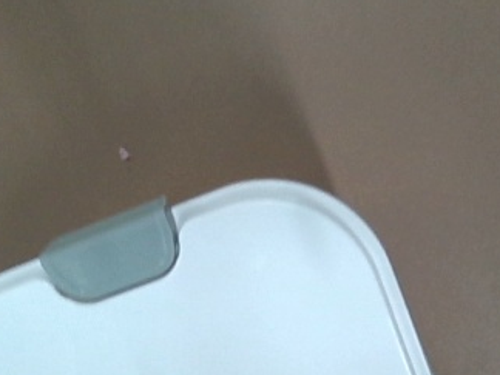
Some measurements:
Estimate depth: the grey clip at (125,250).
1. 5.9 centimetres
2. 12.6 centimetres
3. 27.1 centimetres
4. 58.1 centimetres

3. 27.1 centimetres

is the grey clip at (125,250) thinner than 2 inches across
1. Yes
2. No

1. Yes

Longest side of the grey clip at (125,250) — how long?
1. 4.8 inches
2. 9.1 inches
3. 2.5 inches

3. 2.5 inches

